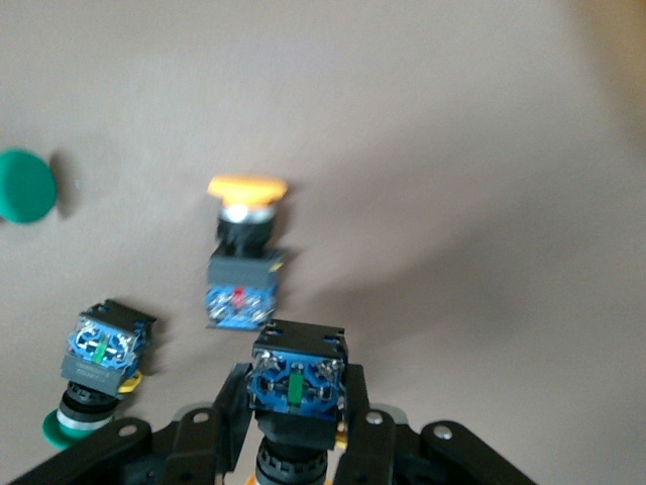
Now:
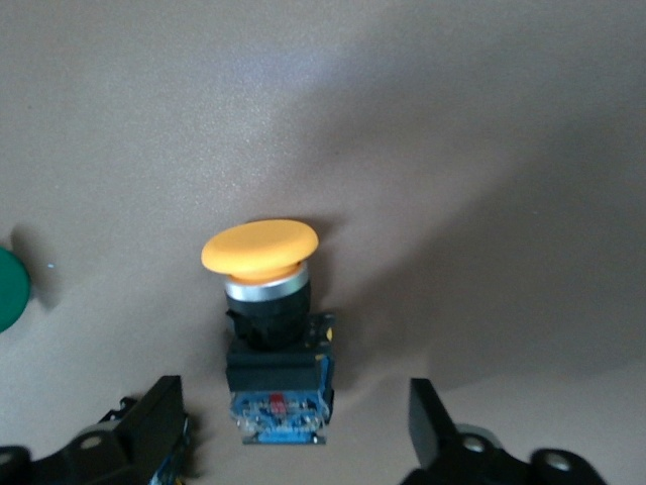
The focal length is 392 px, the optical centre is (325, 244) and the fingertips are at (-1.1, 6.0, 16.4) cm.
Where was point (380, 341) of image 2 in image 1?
[310, 277]
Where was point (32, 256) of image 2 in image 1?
[63, 174]
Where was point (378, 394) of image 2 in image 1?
[303, 316]
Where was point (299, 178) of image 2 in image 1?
[279, 152]
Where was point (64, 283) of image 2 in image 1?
[83, 200]
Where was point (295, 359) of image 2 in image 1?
[256, 264]
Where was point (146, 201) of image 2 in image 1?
[166, 149]
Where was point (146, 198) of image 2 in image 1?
[166, 146]
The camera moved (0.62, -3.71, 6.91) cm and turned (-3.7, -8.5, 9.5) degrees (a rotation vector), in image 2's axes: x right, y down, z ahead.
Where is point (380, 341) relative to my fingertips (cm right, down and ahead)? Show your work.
Same point in image 1: (310, 277)
Lens distortion: small
Corrected for the turn = (310, 277) rotated by (3.7, 8.5, -9.5) degrees = (372, 249)
Parallax in y = 249 - 341 = -92 px
Pixels from centre = 249 - 244 = 5 px
Depth = (focal length * move down - pixels from centre * move ahead) / parallax = (392 * (-3.71) - 5 * 6.91) / (-92) = (-1454.32 - 34.55) / (-92) = -1488.87 / (-92) = 16.2 cm
Right of the camera = (x - centre x) * depth / focal length = (380 - 325) * 16.2 / 392 = 2.3 cm
Down from the camera = (y - centre y) * depth / focal length = (341 - 244) * 16.2 / 392 = 4.0 cm
From the fingertips = (right, down, depth) - fingertips = (2.3, 4.0, 16.2) - (-1.1, 6.0, 16.4) = (3.4, -2.0, -0.2) cm
If I closed now, would that point be between the fingertips? no
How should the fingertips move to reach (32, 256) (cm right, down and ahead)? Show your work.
Same point in image 1: (63, 174)
Lens distortion: small
Corrected for the turn = (63, 174) rotated by (3.7, 8.5, -9.5) degrees = (129, 191)
Parallax in x = 129 - 32 = 97 px
Pixels from centre = 129 - 325 = -196 px
Depth = (focal length * move right - pixels from centre * move ahead) / parallax = (392 * 0.62 - (-196) * 6.91) / 97 = (243.04 - (-1354.36)) / 97 = 1597.4 / 97 = 16.5 cm
Right of the camera = (x - centre x) * depth / focal length = (32 - 325) * 16.5 / 392 = -12.3 cm
Down from the camera = (y - centre y) * depth / focal length = (256 - 244) * 16.5 / 392 = 0.5 cm
From the fingertips = (right, down, depth) - fingertips = (-12.3, 0.5, 16.5) - (-1.1, 6.0, 16.4) = (-11.2, -5.5, 0.1) cm
If I closed now, would that point be between the fingertips? no
